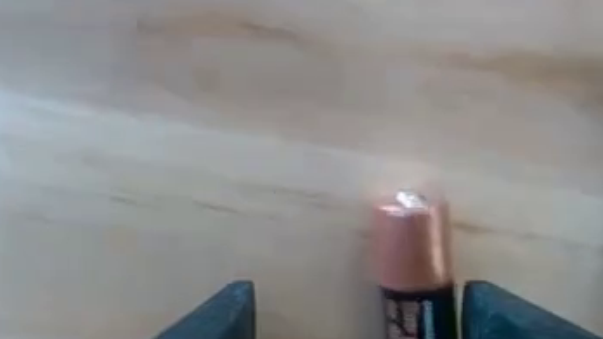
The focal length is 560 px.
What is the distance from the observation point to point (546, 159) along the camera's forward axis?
4.67 inches

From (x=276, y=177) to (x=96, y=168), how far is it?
0.04 metres

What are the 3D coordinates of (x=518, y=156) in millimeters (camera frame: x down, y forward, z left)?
(-3, 118, -46)

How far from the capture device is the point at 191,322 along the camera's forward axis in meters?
0.08

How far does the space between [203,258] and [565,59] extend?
86 millimetres

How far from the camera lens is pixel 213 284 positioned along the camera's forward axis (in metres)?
0.11

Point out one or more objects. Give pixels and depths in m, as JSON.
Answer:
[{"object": "copper-topped battery", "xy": [414, 320], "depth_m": 0.108}]

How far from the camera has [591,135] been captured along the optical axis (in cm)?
11.9

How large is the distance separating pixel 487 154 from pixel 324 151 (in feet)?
0.11

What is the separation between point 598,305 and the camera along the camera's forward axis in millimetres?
122

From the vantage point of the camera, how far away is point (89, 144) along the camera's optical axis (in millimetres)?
110

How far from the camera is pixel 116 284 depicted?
11.2 cm

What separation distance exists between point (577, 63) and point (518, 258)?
43 mm

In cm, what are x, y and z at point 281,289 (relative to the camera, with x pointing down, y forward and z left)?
(2.5, 11.5, 0.4)

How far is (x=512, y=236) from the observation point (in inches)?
4.69
